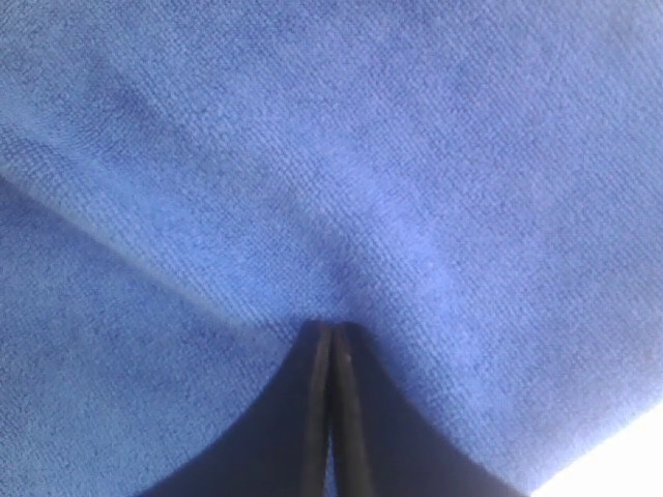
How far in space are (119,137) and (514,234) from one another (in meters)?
0.08

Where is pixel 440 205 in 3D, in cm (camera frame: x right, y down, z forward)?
(2.3, -0.5, 10.5)

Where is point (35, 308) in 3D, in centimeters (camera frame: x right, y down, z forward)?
(-6.1, 1.7, 10.7)

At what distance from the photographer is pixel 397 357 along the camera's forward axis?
4.19 inches

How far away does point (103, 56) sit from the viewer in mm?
100

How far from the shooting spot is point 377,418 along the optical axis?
0.08m

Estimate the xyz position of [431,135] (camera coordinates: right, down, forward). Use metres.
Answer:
(0.021, -0.019, 0.104)

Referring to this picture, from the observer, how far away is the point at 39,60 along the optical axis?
100mm

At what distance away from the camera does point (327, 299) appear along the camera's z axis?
107mm

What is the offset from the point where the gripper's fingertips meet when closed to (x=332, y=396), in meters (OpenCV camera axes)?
(0.001, -0.001, -0.026)

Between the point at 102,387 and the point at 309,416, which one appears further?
the point at 102,387

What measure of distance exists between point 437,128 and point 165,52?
0.182ft

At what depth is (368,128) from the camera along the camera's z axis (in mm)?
103

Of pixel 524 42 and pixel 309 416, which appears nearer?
pixel 309 416

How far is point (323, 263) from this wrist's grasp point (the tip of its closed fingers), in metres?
0.03

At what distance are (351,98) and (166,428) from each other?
79 mm

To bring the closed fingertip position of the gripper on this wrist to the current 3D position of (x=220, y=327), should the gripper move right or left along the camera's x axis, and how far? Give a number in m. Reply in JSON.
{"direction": "left", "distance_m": 0.023}

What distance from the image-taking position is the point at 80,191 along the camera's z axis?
102 millimetres

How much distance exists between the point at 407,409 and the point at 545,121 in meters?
0.06

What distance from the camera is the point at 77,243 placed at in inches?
4.21

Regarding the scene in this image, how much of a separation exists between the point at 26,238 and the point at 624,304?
4.87 inches

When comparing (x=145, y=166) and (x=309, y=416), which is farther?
(x=145, y=166)

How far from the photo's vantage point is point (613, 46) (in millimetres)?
103

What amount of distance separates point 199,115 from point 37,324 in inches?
2.19
